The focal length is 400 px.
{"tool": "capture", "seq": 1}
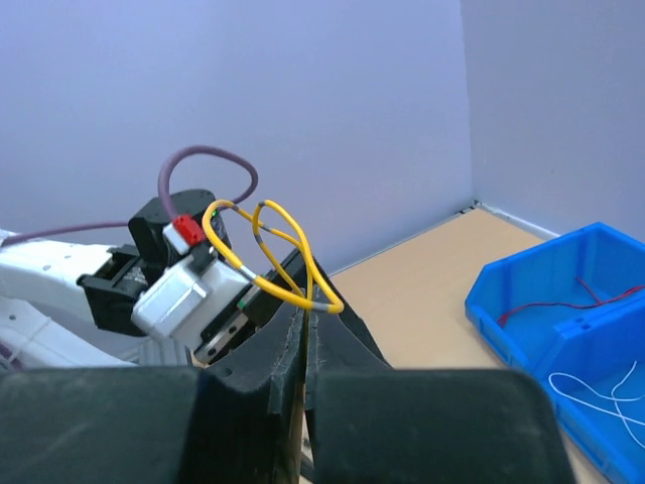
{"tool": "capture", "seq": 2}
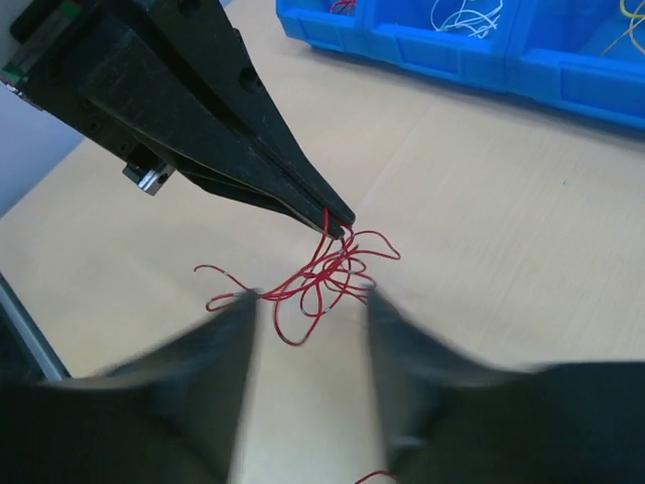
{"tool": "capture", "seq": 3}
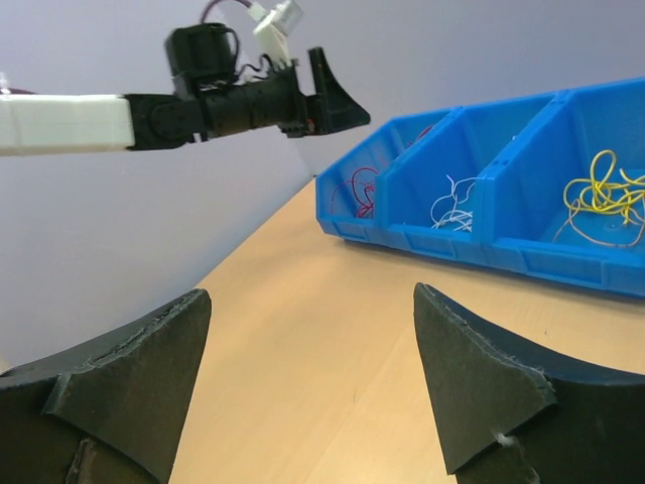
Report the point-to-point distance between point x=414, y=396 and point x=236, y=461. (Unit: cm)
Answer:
about 19.1 cm
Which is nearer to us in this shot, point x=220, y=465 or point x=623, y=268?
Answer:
point x=623, y=268
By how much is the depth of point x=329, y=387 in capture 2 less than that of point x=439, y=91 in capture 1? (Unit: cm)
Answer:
58.0 cm
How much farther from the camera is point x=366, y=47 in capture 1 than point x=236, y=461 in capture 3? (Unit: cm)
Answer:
34.5 cm
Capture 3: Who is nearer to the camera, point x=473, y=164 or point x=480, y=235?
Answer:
point x=480, y=235
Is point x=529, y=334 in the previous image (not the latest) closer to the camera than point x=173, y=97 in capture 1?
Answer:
yep
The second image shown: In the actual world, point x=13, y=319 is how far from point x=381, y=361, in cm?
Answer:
about 45.9 cm
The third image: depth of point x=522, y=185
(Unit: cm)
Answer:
about 42.1 cm
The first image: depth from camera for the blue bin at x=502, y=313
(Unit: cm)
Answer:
about 63.3 cm
